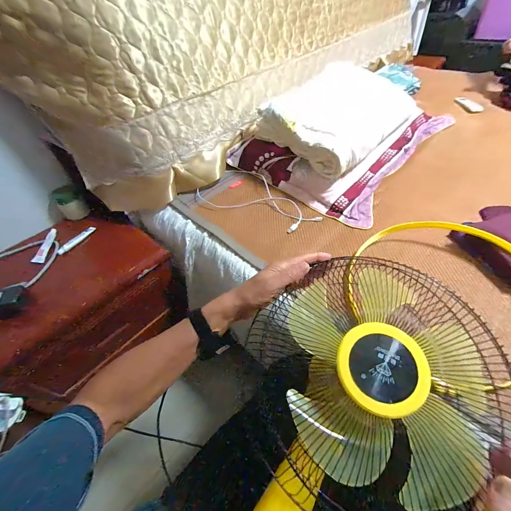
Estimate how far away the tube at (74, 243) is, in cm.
79.5
